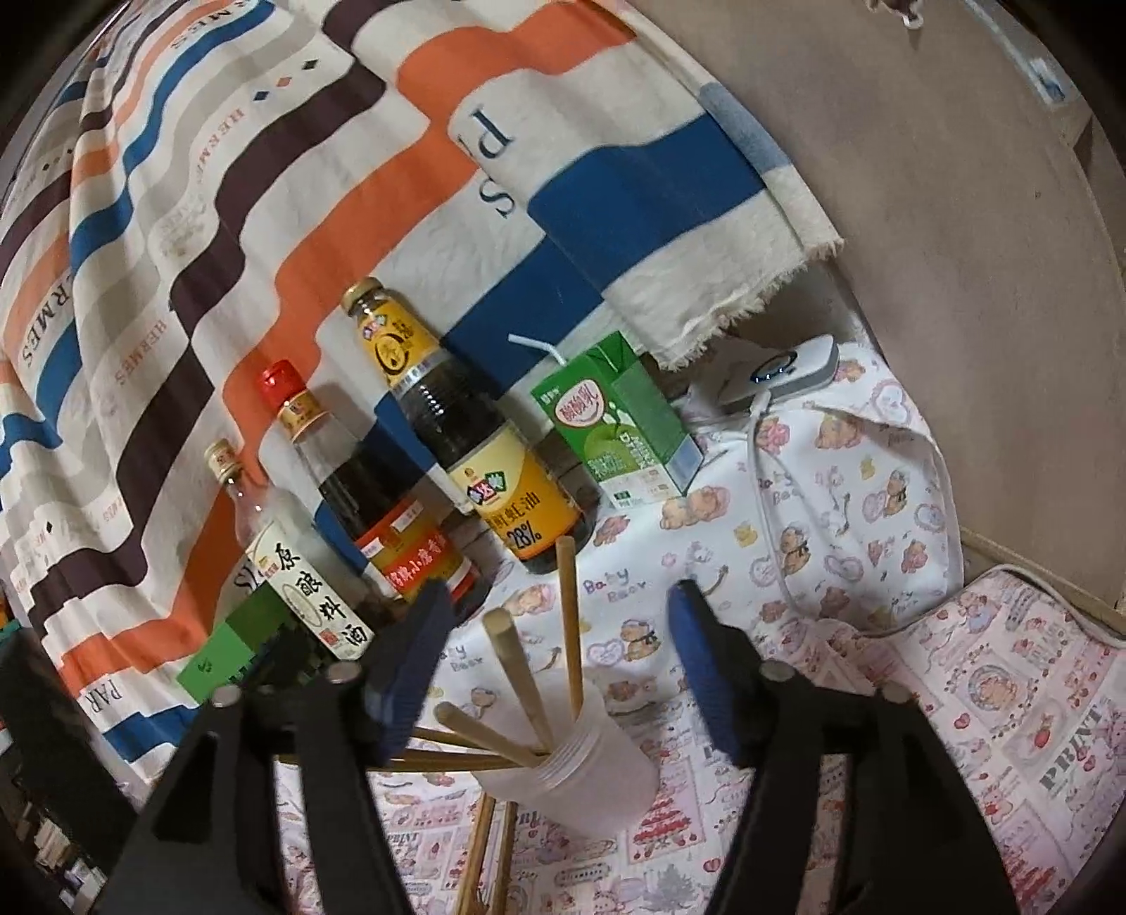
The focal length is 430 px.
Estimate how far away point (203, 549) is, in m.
0.350
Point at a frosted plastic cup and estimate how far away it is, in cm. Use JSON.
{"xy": [596, 786], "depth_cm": 20.2}
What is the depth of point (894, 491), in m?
0.266
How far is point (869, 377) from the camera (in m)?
0.232
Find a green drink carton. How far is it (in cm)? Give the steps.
Pixel: (604, 402)
Edges: (573, 359), (668, 499)
Span in pixels = √((668 − 573)² + (499 − 359)²) = 169 px
Real span ≈ 10.7 cm
Depth = focal length × real span / span in pixels = 430 × 10.7 / 169 = 27.2 cm
